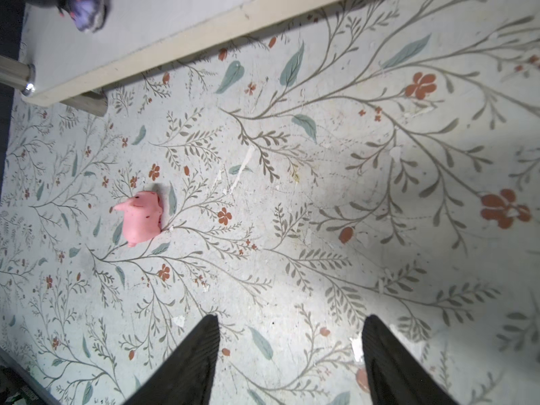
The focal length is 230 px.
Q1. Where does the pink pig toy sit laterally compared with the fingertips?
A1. left by 132mm

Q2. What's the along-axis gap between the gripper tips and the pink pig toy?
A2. about 119mm

